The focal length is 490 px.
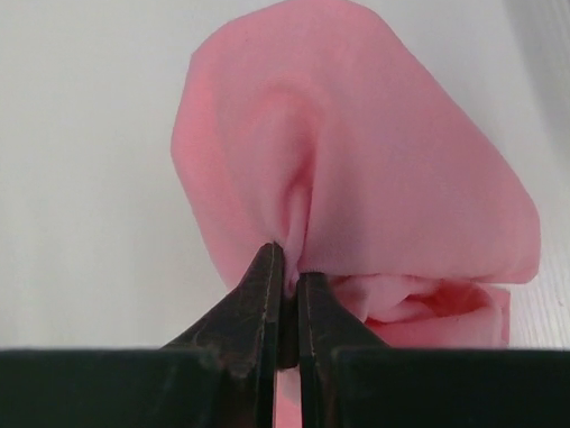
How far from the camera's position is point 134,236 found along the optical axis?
1.294 feet

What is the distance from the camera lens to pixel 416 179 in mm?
150

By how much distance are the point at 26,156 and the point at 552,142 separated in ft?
1.380

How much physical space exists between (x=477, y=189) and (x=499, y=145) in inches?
7.74

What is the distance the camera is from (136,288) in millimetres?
389

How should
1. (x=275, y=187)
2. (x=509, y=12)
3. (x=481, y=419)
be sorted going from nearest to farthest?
(x=481, y=419)
(x=275, y=187)
(x=509, y=12)

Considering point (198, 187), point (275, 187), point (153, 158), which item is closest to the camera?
point (275, 187)

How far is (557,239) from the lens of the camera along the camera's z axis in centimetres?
31.9

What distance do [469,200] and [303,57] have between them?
72mm

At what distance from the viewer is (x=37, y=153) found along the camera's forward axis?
425mm

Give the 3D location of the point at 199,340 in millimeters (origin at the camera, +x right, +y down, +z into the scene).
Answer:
(-15, 23, 86)

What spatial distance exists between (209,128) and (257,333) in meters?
0.087

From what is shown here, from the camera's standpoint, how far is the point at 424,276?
0.154m

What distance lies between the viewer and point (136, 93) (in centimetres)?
40.7

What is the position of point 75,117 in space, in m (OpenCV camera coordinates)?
(-0.178, -0.082, 0.420)

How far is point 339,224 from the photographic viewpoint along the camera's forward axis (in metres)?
0.138

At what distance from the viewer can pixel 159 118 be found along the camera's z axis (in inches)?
15.74

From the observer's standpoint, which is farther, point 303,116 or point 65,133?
point 65,133

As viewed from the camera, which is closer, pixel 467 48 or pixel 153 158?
pixel 467 48

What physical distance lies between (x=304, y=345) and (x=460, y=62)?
0.318 m

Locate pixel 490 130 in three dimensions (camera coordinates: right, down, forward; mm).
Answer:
(146, -59, 337)

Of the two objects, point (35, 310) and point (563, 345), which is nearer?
point (563, 345)
